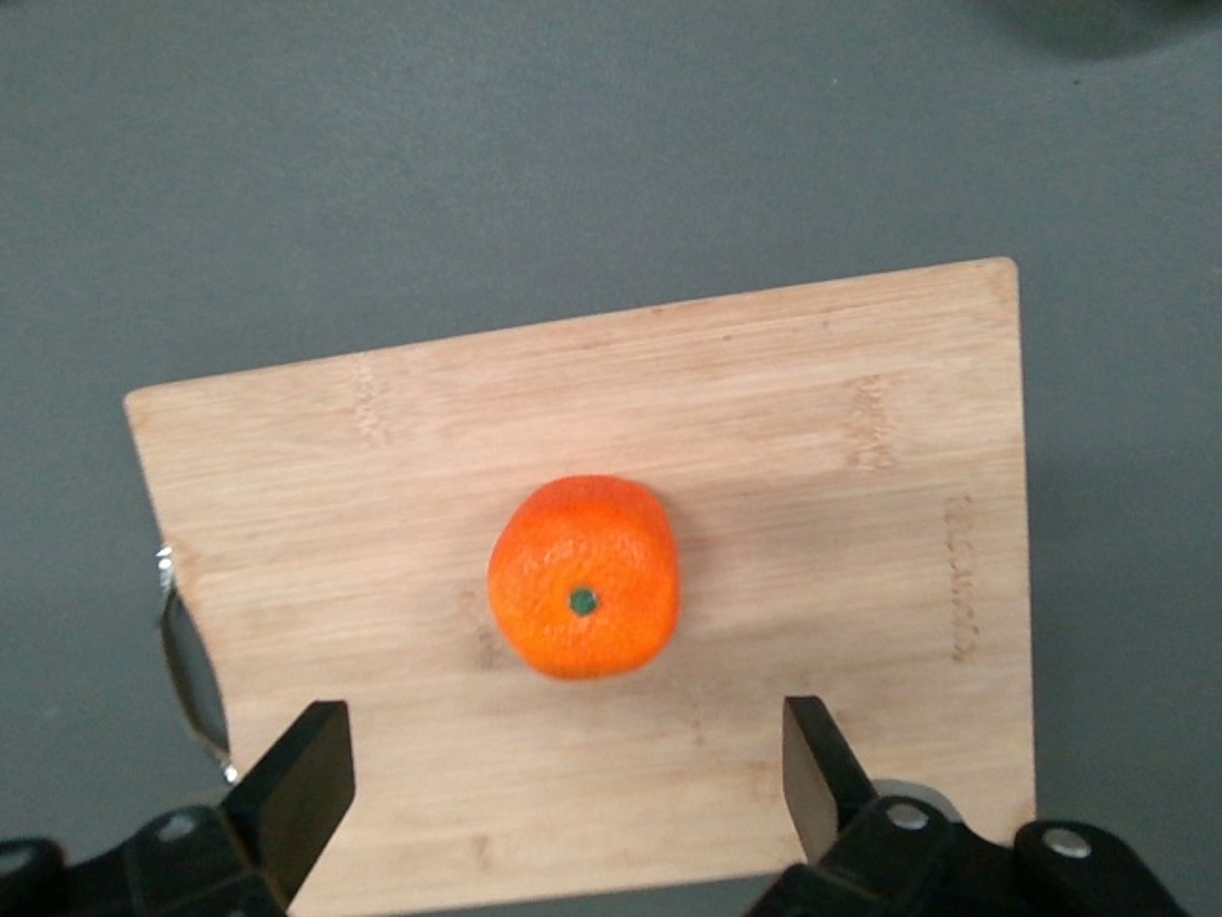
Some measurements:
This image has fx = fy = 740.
(1) Looking at this photo, is the board or the orange farther from where the picture was taken?
Solution: board
(2) 2.6 centimeters: is the orange wider than that?
Solution: yes
(3) The board located at <821, 430> from the orange located at <583, 564>, distance? Report lengths in cm.
Solution: 10.6
